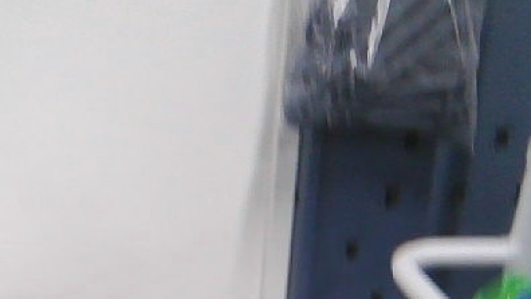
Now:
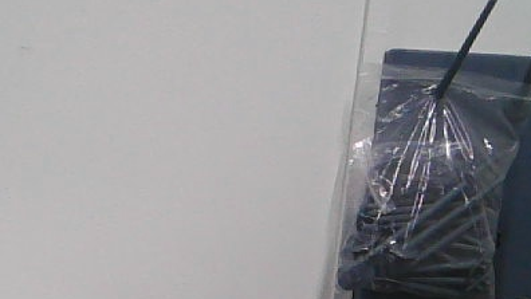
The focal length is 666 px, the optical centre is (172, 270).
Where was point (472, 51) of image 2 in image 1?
out of view
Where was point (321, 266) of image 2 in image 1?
[258, 104]
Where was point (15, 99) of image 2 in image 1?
out of view
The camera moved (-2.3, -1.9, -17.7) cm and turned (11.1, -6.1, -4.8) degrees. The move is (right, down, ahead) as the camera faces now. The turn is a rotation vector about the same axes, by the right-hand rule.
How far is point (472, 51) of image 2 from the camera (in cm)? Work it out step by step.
Same point in image 1: out of view, so can't triangulate
Depth by eye ≈ 75.1 cm
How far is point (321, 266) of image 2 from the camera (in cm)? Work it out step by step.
Same point in image 1: (258, 104)
Lens distortion: small
With the camera's turn undone = (258, 104) rotated by (-11.1, 6.1, 4.8) degrees = (336, 245)
Parallax in y = 245 - 266 = -21 px
Pixels from centre = 245 - 270 = -25 px
Depth = (focal length × move down - pixels from centre × move ahead) / parallax = (666 × (-1.9) - (-25) × (-17.7)) / (-21) = (-1265.4 - 442.5) / (-21) = -1707.9 / (-21) = 81.3 cm
